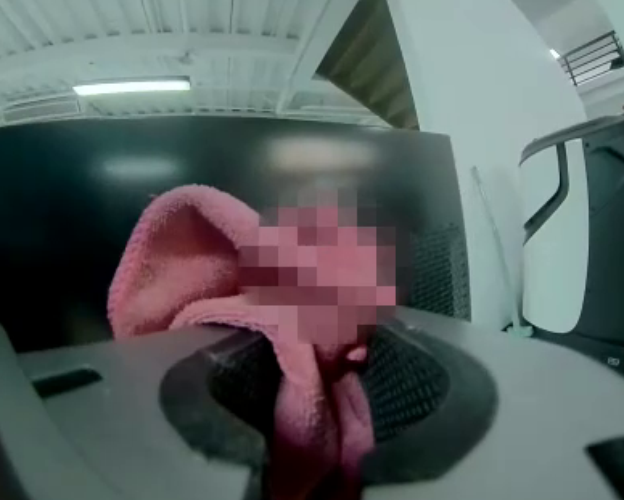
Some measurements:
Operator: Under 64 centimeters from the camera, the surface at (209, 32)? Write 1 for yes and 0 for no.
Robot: 0
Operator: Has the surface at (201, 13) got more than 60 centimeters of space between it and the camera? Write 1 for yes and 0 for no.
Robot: 1
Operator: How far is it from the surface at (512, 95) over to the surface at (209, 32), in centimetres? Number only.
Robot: 262
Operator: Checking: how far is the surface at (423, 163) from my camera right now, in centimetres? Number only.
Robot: 17
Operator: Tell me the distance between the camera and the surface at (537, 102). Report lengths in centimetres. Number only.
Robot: 132
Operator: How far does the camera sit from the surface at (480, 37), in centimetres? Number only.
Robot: 105
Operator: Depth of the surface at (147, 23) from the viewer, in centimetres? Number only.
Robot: 127
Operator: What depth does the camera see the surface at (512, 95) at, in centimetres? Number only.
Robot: 116
